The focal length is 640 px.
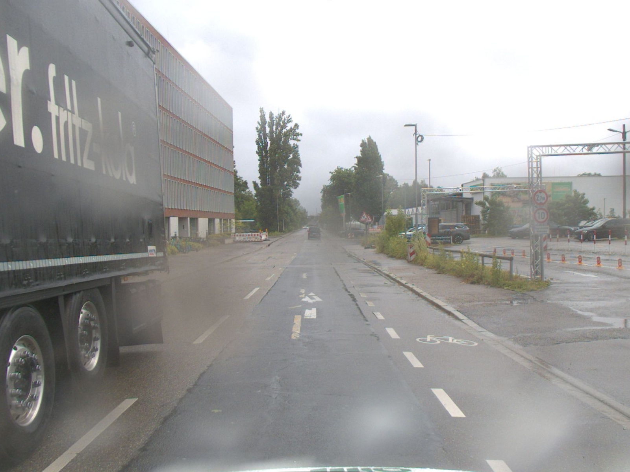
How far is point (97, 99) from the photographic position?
5799 mm

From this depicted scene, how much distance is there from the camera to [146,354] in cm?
774

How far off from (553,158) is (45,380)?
49.1ft

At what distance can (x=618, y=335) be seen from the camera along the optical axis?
345 inches

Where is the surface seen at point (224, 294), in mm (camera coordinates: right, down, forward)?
(-2147, 1323, 15148)

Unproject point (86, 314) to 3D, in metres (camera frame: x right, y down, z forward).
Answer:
(-1.94, 0.63, 5.45)

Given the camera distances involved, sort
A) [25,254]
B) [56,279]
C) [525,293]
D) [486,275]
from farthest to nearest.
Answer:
[486,275] → [525,293] → [56,279] → [25,254]

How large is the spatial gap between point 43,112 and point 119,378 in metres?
2.99

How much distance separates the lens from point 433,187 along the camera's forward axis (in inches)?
1381

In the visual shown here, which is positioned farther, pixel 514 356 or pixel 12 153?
pixel 514 356

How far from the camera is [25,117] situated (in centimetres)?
437

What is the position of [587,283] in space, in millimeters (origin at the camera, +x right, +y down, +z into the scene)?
(6964, 1163, 16135)

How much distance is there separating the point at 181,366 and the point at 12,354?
2.96 metres

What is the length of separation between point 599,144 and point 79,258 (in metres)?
15.8

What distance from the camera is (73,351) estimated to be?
4.96 metres

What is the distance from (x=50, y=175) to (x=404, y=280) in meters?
15.4

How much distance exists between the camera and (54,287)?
15.8 feet

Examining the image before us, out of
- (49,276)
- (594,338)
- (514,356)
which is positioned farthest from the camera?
(594,338)

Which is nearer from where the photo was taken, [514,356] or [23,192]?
[23,192]

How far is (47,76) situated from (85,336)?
6.69ft

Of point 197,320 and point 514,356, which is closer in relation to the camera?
point 514,356

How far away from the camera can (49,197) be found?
4.61m

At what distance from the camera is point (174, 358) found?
723 cm
